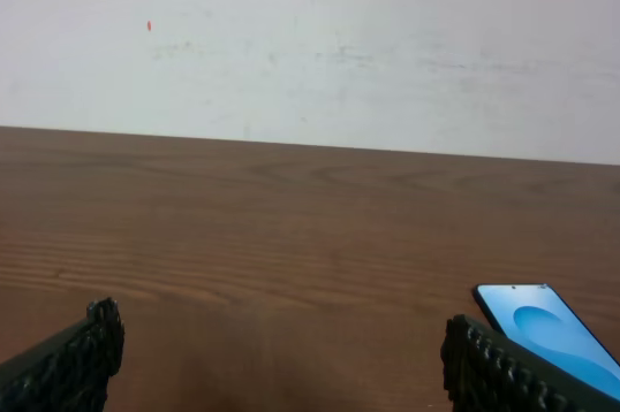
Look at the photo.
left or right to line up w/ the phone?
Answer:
right
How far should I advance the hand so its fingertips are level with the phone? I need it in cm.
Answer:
17.6 cm
